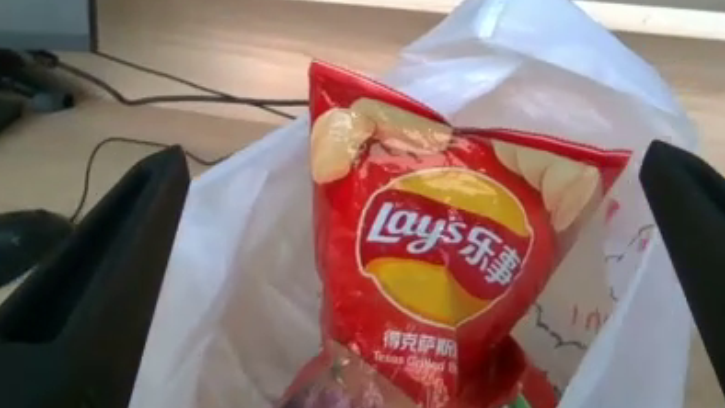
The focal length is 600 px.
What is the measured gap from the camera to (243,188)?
0.24m

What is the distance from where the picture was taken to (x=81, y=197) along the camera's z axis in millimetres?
427

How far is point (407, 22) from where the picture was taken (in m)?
0.44

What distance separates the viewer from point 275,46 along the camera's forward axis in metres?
0.48

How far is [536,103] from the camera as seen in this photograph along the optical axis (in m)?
0.24

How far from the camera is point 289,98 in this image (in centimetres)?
50.2

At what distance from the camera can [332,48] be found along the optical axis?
46.6 cm

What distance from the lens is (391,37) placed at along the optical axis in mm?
449

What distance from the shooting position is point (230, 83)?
1.678 ft
